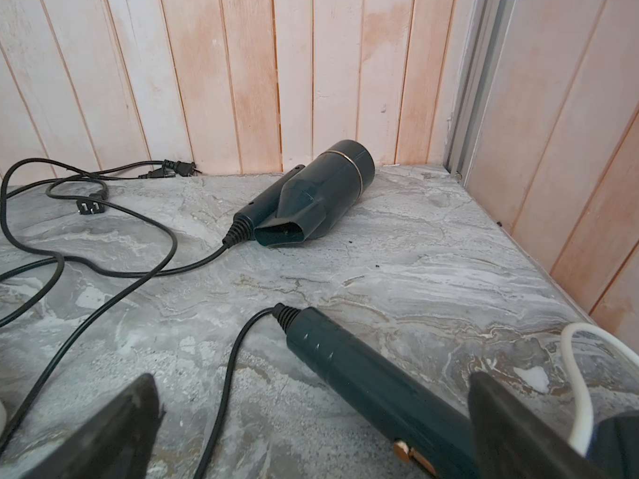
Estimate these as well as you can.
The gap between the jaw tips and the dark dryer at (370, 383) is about 113 mm.
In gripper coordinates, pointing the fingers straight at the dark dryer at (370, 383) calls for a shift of 33 mm right and 85 mm down.
